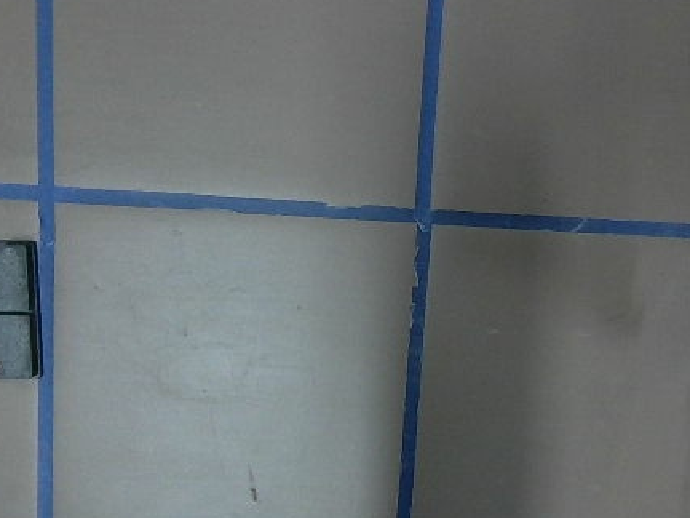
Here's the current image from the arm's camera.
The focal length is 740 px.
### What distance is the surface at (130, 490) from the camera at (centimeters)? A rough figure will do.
Its depth is about 50 cm.

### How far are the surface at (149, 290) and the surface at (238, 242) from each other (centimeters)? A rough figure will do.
7 cm or so.

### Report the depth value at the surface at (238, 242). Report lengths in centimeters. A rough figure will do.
About 49 cm from the camera.

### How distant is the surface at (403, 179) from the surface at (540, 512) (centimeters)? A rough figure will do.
Approximately 25 cm.

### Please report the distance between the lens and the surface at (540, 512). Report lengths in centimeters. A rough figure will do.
That's 50 cm.

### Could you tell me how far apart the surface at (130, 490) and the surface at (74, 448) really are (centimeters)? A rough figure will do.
That's roughly 5 cm.

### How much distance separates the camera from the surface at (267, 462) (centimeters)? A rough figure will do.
50 cm or so.

